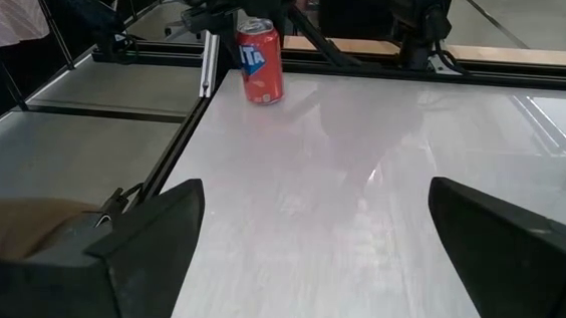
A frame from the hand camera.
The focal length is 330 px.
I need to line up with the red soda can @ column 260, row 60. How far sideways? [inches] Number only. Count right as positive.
-2.0
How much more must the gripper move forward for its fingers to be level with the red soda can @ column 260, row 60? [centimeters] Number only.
40.3
